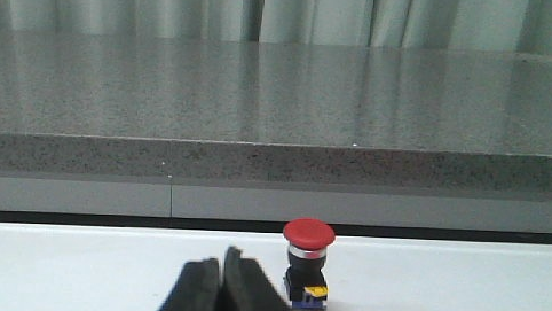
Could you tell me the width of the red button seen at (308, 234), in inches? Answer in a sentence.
A gripper closing on the red button seen at (308, 234) needs an opening of about 1.5in.
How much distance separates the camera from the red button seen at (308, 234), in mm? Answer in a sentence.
Along the camera's viewing axis, the red button seen at (308, 234) is 421mm out.
